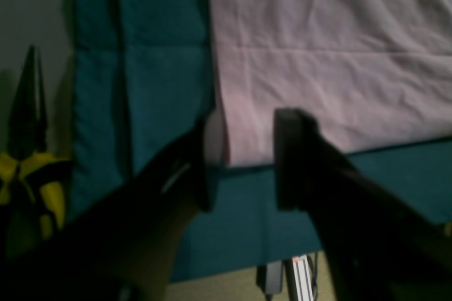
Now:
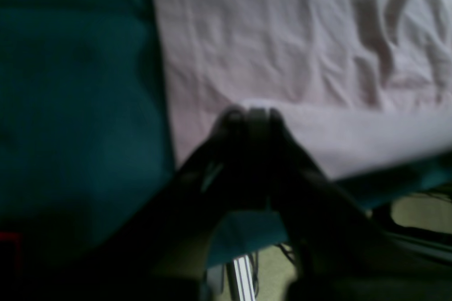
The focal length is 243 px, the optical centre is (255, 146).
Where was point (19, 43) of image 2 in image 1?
[151, 68]
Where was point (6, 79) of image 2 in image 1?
[143, 96]
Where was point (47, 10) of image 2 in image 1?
[169, 41]
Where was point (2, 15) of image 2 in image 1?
[140, 48]
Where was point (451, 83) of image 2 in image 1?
out of view
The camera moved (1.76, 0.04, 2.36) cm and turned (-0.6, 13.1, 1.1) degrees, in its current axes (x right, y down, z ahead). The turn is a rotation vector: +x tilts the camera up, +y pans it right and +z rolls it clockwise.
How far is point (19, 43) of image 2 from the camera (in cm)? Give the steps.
In image 1: (151, 68)
Lens distortion: too large to triangulate
Depth by eye ~ 14.2 cm
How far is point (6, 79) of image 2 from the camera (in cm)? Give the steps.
In image 1: (143, 96)
Lens distortion: too large to triangulate
Depth by eye ~ 13.7 cm
